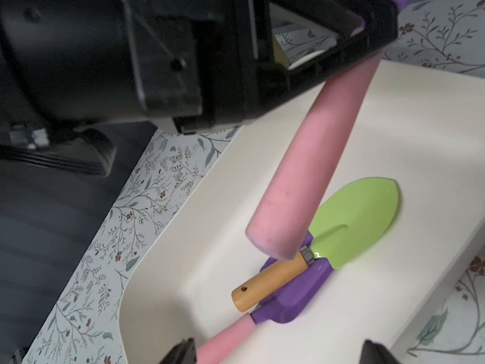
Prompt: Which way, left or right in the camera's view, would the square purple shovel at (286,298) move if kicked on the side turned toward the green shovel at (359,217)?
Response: left

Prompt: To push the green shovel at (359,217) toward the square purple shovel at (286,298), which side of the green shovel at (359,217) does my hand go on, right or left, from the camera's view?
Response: right

